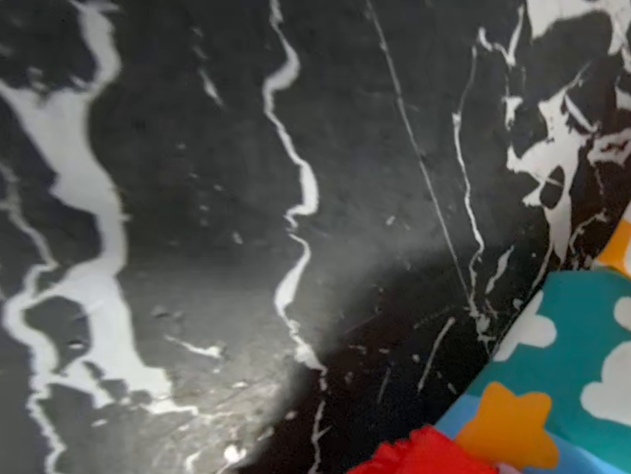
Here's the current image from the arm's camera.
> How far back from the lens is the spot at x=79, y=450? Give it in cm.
13.3 centimetres
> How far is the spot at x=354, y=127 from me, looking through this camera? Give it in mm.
119 millimetres
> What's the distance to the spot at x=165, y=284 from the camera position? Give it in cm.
12.4 centimetres
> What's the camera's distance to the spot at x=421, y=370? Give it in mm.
141 millimetres
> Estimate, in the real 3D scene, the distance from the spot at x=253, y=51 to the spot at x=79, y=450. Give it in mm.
83 millimetres
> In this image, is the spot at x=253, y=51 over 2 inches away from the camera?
Yes
